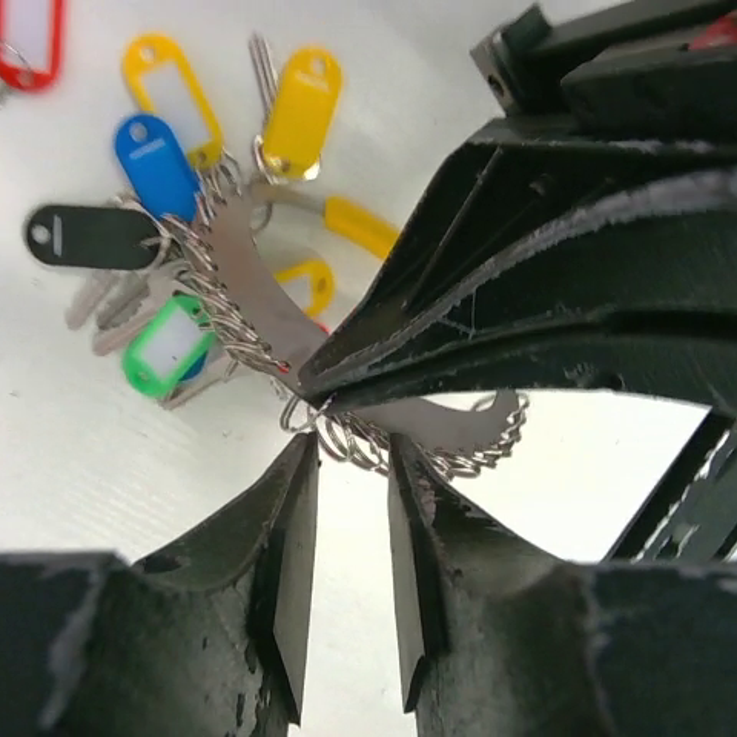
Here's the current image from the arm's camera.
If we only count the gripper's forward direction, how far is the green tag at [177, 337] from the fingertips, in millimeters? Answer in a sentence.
Projected onto the approach axis, the distance from the fingertips to the green tag at [177, 337] comes to 72 millimeters.
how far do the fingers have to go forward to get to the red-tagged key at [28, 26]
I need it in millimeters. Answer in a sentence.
Moving straight along its axis, the tool tip reaches the level of the red-tagged key at [28, 26] after 138 millimeters.
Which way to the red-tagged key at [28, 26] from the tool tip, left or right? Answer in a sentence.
Compared with the jaws, the red-tagged key at [28, 26] is off to the left.
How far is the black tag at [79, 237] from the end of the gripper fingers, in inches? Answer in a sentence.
Right now, the black tag at [79, 237] is 5.3 inches from the gripper tips.
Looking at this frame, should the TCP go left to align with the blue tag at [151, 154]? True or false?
true
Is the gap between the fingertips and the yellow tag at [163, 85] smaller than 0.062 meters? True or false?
false
